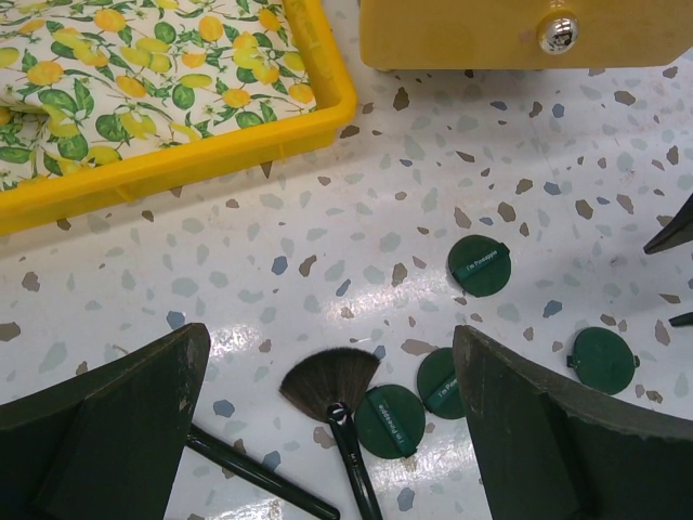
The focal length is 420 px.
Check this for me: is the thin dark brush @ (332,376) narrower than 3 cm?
no
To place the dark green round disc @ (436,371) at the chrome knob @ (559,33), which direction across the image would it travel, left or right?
right
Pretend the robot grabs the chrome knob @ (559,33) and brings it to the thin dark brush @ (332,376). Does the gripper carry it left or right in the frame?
left
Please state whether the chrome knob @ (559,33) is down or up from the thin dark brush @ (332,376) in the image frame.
up
